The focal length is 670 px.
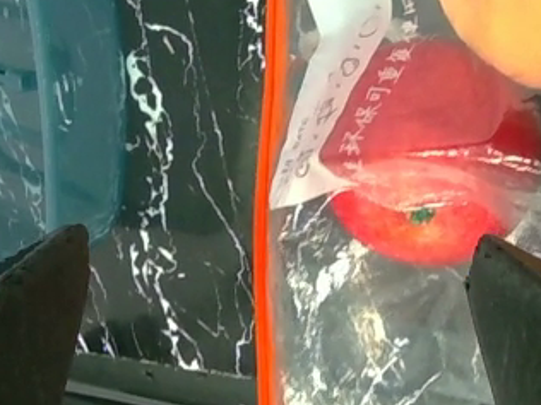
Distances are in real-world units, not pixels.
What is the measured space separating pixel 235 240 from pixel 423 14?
0.202 metres

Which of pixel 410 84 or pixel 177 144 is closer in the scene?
pixel 410 84

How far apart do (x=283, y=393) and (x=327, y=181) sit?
0.098 m

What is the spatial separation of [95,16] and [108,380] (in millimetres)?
283

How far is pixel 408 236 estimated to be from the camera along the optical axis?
0.228 meters

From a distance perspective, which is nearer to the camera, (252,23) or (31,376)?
(31,376)

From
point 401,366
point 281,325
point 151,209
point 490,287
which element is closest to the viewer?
point 490,287

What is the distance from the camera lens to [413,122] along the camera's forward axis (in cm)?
21.0

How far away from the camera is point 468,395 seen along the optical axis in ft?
0.776

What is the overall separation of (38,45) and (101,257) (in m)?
0.193

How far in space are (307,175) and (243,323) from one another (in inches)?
7.35

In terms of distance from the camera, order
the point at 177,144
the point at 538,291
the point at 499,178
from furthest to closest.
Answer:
the point at 177,144 > the point at 499,178 > the point at 538,291

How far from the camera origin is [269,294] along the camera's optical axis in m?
0.271

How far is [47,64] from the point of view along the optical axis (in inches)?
12.38

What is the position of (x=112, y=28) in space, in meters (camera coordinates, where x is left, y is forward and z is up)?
(0.088, 0.367, 0.097)

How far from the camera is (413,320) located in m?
0.246

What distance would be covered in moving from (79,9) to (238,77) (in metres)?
0.088

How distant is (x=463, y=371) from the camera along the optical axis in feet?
0.771

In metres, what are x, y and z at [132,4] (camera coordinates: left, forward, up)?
(0.079, 0.381, 0.114)

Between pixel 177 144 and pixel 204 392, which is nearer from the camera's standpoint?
pixel 177 144

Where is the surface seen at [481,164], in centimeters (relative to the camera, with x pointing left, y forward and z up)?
(-6.4, 20.1, 1.1)

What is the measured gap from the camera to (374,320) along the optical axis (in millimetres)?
255

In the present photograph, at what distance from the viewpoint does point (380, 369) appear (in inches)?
10.04
